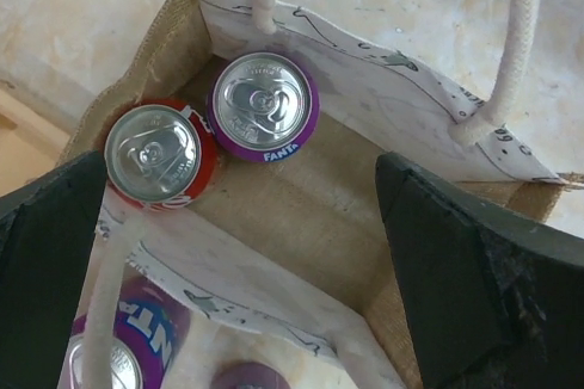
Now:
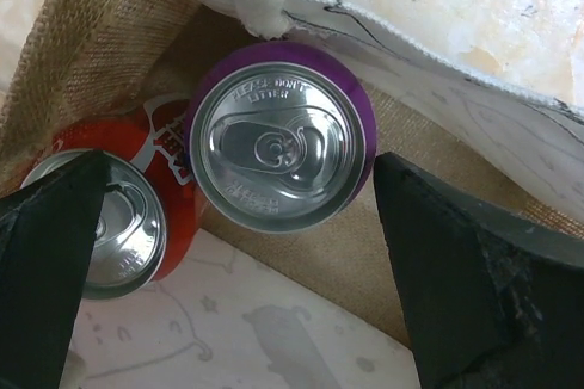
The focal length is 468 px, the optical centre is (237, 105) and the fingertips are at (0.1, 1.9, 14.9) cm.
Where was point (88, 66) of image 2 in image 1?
[162, 59]
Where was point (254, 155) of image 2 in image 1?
[249, 102]
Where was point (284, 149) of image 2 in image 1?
[267, 101]
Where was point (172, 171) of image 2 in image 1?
[202, 123]
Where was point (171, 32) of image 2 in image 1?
[196, 65]
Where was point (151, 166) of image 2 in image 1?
[190, 117]
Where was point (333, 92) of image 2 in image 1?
[297, 74]
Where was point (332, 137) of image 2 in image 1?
[294, 100]
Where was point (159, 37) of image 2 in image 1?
[190, 64]
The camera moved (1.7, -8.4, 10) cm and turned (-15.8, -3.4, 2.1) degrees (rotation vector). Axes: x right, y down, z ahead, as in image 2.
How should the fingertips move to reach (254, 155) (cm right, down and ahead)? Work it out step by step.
Same point in image 1: (249, 102)
Lens distortion: small
Corrected for the turn = (249, 102) rotated by (15.8, 3.4, -2.1) degrees = (276, -32)
Disparity in y = -32 - 155 = -187 px
Pixels from centre = -32 - 105 = -137 px
Depth = (focal length · move down - pixels from centre · move ahead) / disparity = (468 · (-8.4) - (-137) · 10) / (-187) = (-3931.2 - (-1370)) / (-187) = -2561.2 / (-187) = 13.7 cm
Right of the camera = (x - centre x) · depth / focal length = (254 - 237) · 13.7 / 468 = 0.5 cm
Down from the camera = (y - centre y) · depth / focal length = (155 - 105) · 13.7 / 468 = 1.5 cm
Offset = (right, down, depth) - fingertips = (0.5, 1.5, 13.7) - (0.1, 1.9, 14.9) = (0.4, -0.4, -1.2) cm
Would closing now pinch that exact spot? maybe
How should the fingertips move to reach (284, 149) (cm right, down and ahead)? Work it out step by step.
Same point in image 1: (267, 101)
Lens distortion: small
Corrected for the turn = (267, 101) rotated by (15.8, 3.4, -2.1) degrees = (294, -34)
Disparity in y = -34 - 149 = -183 px
Pixels from centre = -34 - 105 = -139 px
Depth = (focal length · move down - pixels from centre · move ahead) / disparity = (468 · (-8.4) - (-139) · 10) / (-183) = (-3931.2 - (-1390)) / (-183) = -2541.2 / (-183) = 13.9 cm
Right of the camera = (x - centre x) · depth / focal length = (284 - 237) · 13.9 / 468 = 1.4 cm
Down from the camera = (y - centre y) · depth / focal length = (149 - 105) · 13.9 / 468 = 1.3 cm
Offset = (right, down, depth) - fingertips = (1.4, 1.3, 13.9) - (0.1, 1.9, 14.9) = (1.3, -0.6, -1.0) cm
Would closing now pinch that exact spot? maybe
